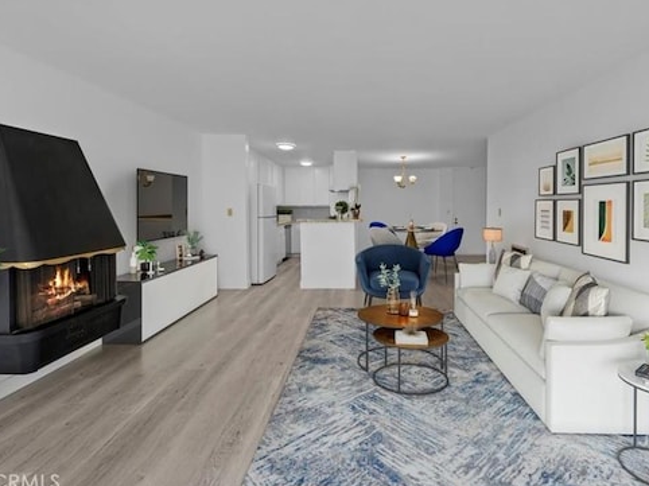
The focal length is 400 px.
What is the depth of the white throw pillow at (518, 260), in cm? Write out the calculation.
Endpoints: (502, 257), (531, 263)
Physical size ≈ 30.7 cm
Apparent size = √((531 − 502)² + (263 − 257)²) = 30 px
Distance from the camera = focal length × physical size ÷ apparent size = 400 × 30.7 ÷ 30 = 409.3 cm
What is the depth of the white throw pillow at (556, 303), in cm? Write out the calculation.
Endpoints: (564, 284), (544, 322)
Physical size ≈ 31.8 cm
Apparent size = √((564 − 544)² + (322 − 284)²) = 43 px
Distance from the camera = focal length × physical size ÷ apparent size = 400 × 31.8 ÷ 43 = 295.8 cm
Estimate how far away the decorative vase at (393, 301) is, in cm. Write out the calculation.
Endpoints: (393, 287), (393, 314)
Physical size ≈ 22.5 cm
Apparent size = 314 − 287 = 27 px
Distance from the camera = focal length × physical size ÷ apparent size = 400 × 22.5 ÷ 27 = 333.3 cm
